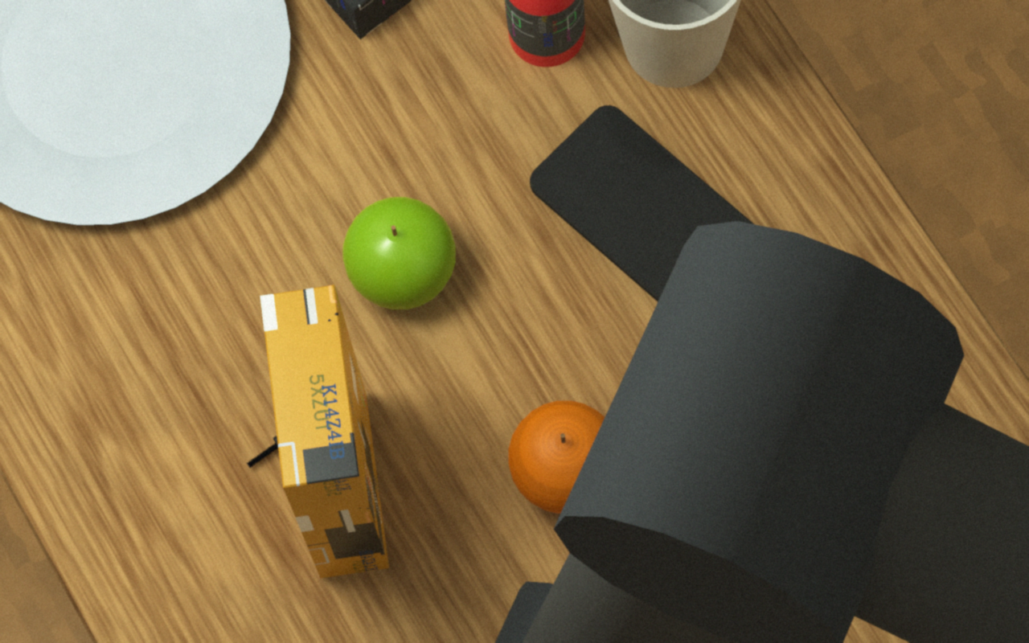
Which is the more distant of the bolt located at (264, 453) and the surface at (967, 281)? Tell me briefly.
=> I'd go with the surface at (967, 281).
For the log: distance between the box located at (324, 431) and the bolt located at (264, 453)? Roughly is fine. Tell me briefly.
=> Approximately 18 cm.
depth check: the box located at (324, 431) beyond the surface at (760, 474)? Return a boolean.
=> true
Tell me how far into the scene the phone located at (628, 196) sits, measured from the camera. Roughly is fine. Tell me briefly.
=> Roughly 172 cm.
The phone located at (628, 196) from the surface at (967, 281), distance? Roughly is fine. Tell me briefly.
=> About 88 cm.
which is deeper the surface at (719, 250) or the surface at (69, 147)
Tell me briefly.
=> The surface at (69, 147) lies farther out.
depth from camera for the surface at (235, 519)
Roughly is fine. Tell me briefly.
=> 168 cm, roughly.
